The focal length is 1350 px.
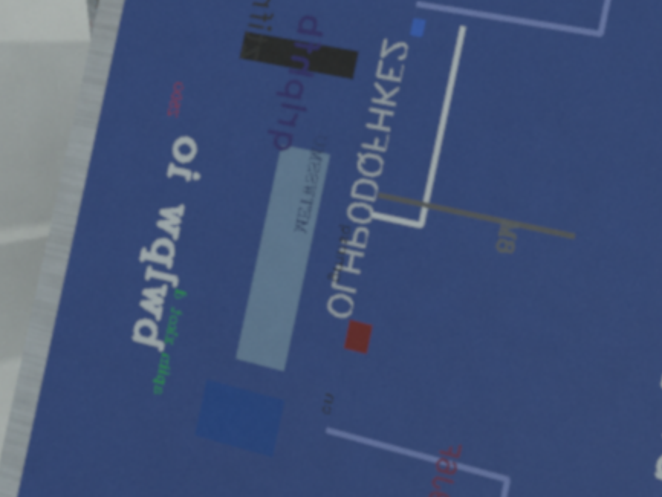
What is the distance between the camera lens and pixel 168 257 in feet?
1.356

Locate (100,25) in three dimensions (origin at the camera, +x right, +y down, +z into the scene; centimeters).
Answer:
(-7.2, -7.0, 42.5)

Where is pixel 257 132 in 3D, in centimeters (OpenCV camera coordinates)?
(-2.2, -3.5, 40.4)

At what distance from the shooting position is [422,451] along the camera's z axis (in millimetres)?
383

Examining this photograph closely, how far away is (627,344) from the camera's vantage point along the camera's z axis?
0.363m

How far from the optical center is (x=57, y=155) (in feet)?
2.184

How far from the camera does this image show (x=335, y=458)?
1.287ft

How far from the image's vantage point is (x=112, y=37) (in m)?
0.423

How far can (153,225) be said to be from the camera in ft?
1.363

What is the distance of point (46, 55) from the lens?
2.507ft

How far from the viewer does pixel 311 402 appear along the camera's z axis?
0.395m

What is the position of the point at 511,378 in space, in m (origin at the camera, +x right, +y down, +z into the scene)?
(0.050, 0.036, 0.374)
